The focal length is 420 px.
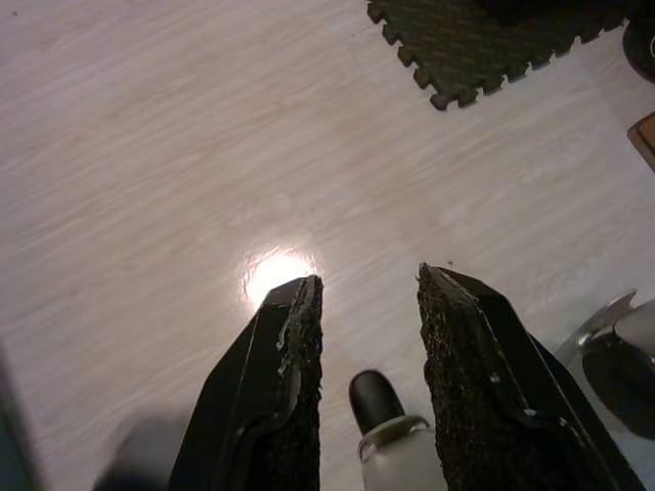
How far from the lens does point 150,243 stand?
0.752 meters

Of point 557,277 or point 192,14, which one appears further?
point 192,14

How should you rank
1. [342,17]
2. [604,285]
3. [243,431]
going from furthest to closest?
[342,17]
[604,285]
[243,431]

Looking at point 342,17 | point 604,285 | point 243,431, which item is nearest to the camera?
point 243,431

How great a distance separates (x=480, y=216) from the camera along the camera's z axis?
0.728 m

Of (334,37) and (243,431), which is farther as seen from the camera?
(334,37)

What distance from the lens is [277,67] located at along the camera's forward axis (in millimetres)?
835

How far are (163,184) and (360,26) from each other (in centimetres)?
50.3

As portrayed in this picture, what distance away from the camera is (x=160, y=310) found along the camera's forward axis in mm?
719

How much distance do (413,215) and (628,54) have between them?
57.0 centimetres

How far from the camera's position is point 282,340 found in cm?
7.3

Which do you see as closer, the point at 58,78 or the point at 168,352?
the point at 168,352

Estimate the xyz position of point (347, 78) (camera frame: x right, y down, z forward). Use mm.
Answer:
(37, -327, 810)

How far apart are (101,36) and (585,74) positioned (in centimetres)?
100.2

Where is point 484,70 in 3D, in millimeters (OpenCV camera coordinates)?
(295, -333, 782)

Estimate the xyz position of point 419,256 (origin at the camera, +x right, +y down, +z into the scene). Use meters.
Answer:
(0.154, 0.017, 0.713)

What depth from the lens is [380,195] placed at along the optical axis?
74.3 cm

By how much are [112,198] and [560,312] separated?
824 mm

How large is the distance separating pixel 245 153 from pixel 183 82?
8.67 inches

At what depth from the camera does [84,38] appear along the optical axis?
2.904 feet

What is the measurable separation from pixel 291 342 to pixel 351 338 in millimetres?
629

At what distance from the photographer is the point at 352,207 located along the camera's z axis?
741mm

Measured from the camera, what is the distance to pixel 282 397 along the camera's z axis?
64 mm
